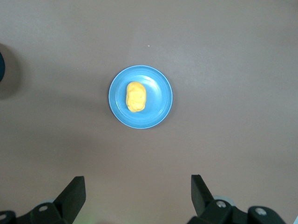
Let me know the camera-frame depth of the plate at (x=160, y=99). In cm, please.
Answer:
57 cm
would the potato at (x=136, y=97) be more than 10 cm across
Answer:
no
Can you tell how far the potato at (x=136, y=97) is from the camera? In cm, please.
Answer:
52 cm
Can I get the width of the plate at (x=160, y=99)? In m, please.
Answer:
0.20 m
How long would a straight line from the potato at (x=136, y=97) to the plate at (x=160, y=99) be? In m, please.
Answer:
0.09 m
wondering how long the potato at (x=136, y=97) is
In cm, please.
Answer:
9 cm
